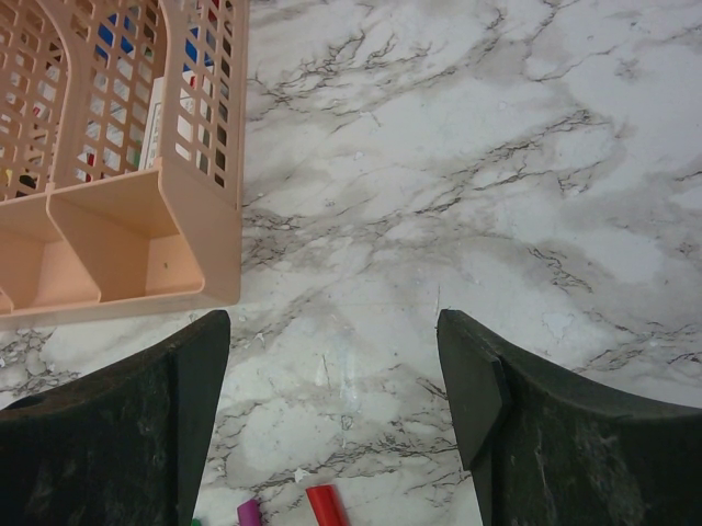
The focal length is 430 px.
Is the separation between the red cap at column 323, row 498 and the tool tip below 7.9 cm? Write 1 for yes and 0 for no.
0
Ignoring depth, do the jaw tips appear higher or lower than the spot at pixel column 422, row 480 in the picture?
higher
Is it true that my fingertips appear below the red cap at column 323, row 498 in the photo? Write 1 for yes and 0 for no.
0
